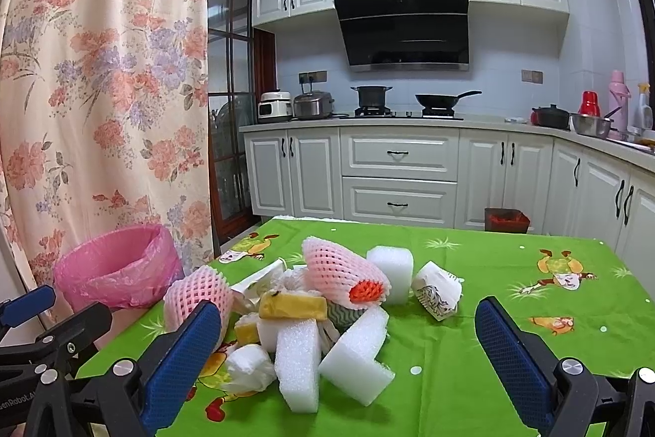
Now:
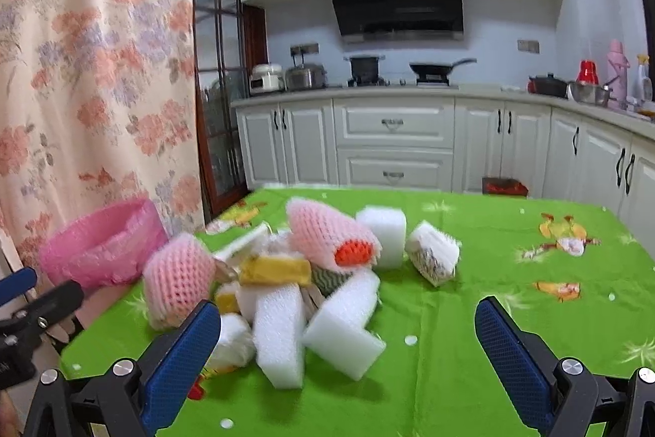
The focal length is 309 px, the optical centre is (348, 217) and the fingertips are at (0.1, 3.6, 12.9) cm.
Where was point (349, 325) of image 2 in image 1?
[362, 357]
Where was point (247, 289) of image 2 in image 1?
[268, 323]
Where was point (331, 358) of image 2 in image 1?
[344, 386]
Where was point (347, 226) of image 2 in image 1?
[360, 266]
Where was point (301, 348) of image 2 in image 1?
[317, 377]
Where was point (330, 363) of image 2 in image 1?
[343, 390]
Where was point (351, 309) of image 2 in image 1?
[363, 343]
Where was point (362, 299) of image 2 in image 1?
[373, 334]
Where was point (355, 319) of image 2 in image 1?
[366, 352]
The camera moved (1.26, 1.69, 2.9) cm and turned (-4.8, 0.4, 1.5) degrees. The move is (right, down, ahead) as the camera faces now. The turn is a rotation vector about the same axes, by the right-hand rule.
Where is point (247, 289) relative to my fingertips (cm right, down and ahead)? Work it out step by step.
Match in image 1: (268, 323)
Lens distortion: small
Corrected for the turn = (268, 323) rotated by (4.8, -0.4, -1.5) degrees = (270, 297)
Parallax in x = 270 − 247 = 23 px
Pixels from centre = 270 − 348 = -78 px
Depth = (focal length × move right − pixels from centre × move ahead) ÷ parallax = (309 × 1.26 − (-78) × 2.9) ÷ 23 = (389.34 − (-226.2)) ÷ 23 = 615.54 ÷ 23 = 26.8 cm
Right of the camera ≈ -9.2 cm
Down from the camera ≈ 6.6 cm
Offset = (right, down, depth) − fingertips = (-9.2, 6.6, 26.8) − (0.1, 3.6, 12.9) = (-9.3, 3.0, 13.9) cm
Between the fingers? no
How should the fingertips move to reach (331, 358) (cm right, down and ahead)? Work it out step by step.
Match in image 1: (344, 386)
Lens distortion: too large to triangulate
Depth ≈ 24.1 cm
Right of the camera ≈ -1.4 cm
Down from the camera ≈ 12.0 cm
Offset = (right, down, depth) − fingertips = (-1.4, 12.0, 24.1) − (0.1, 3.6, 12.9) = (-1.5, 8.4, 11.2) cm
Between the fingers? no
